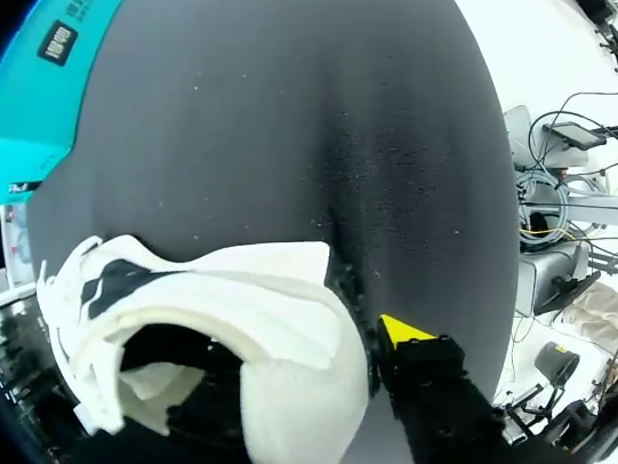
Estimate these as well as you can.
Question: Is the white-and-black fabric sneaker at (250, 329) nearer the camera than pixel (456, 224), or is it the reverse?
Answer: white-and-black fabric sneaker at (250, 329)

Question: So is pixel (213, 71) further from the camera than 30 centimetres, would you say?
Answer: No.

